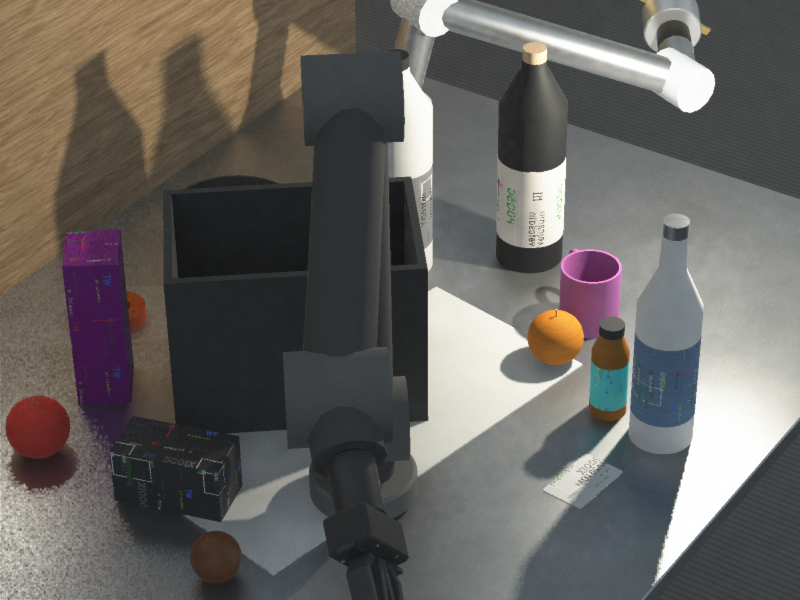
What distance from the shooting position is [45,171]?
2.860 m

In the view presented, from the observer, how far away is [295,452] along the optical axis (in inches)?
101.87

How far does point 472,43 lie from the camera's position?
204.87 inches

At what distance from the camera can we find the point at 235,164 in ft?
10.251

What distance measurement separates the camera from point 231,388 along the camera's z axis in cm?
258.1

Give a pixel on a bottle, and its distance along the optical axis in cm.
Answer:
[667,349], 249.5 cm

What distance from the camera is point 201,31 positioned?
3.047 metres

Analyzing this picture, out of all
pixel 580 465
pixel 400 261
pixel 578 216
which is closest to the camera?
pixel 580 465

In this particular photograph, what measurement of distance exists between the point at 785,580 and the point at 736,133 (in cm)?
145.6

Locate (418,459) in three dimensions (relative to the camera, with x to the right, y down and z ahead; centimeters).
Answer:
(2.2, 18.6, 257.4)

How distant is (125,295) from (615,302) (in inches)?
24.02

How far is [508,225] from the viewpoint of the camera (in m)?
2.864

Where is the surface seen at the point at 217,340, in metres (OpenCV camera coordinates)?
(-0.210, 0.047, 2.539)

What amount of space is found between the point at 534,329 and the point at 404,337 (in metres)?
0.210

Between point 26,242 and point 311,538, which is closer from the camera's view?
point 311,538

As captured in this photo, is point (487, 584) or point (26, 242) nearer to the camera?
point (487, 584)

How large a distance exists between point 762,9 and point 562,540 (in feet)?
10.203

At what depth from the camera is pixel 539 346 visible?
2.691 m
